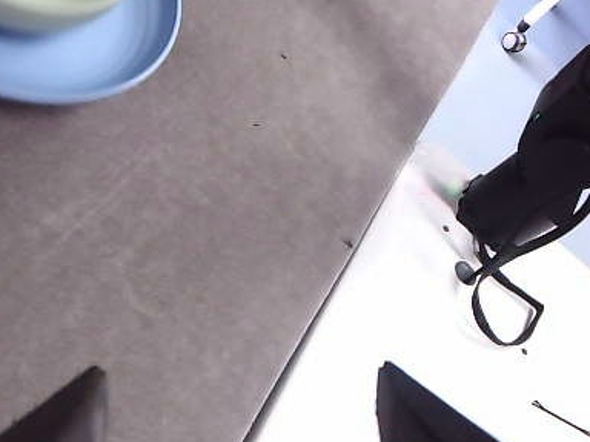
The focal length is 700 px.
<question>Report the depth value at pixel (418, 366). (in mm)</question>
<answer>Around 474 millimeters.</answer>
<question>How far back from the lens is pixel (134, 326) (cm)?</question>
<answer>Approximately 37.4 centimeters.</answer>
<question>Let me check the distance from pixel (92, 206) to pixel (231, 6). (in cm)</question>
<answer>Just about 22.8 centimeters.</answer>
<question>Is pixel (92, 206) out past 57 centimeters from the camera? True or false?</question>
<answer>False</answer>
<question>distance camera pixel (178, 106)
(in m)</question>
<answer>0.467 meters.</answer>
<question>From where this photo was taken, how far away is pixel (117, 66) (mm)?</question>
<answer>Close to 444 millimeters.</answer>
